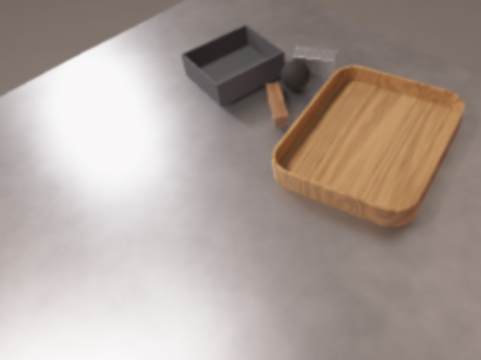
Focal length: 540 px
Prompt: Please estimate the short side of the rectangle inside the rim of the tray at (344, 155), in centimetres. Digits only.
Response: 18.1

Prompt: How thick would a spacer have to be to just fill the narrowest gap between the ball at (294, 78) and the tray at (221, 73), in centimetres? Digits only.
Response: 1.5

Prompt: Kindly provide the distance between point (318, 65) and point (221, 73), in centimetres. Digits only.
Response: 15.1

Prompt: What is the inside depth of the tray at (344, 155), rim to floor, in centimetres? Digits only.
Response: 2.6

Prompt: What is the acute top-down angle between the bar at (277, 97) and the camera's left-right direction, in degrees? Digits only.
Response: 83

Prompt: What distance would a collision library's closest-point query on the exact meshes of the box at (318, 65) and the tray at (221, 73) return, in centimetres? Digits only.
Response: 1.3

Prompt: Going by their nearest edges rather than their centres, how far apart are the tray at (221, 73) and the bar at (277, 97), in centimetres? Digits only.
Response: 2.0

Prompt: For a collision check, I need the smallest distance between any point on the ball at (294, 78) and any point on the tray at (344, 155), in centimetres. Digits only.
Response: 3.1

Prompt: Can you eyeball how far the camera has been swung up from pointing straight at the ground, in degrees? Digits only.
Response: 42

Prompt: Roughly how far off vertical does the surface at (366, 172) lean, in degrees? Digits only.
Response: 90

